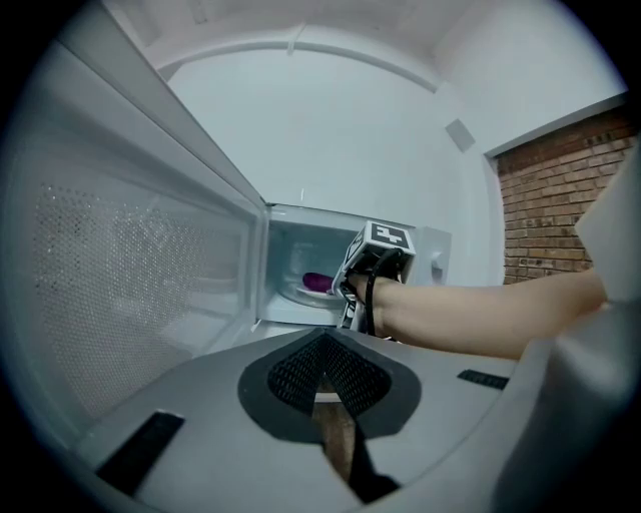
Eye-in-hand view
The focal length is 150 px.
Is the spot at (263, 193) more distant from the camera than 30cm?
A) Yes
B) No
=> A)
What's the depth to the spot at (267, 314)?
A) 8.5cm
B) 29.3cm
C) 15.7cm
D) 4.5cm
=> B)
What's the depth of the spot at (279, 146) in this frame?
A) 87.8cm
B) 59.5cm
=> B)
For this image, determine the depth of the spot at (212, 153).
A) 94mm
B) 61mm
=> A)
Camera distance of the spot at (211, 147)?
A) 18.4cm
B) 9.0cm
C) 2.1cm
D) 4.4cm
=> B)
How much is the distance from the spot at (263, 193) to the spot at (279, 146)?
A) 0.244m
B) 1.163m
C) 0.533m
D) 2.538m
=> A)
